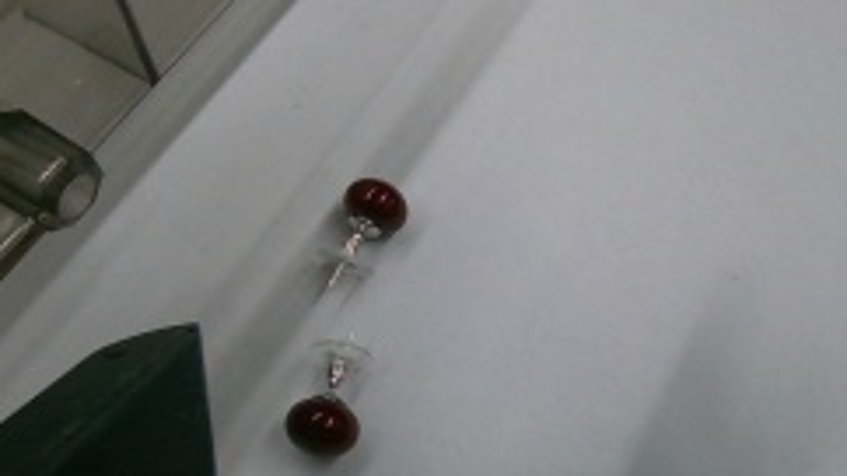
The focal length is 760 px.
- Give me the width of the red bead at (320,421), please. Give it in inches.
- approx. 0.4 inches
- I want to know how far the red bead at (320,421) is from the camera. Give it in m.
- approx. 0.117 metres
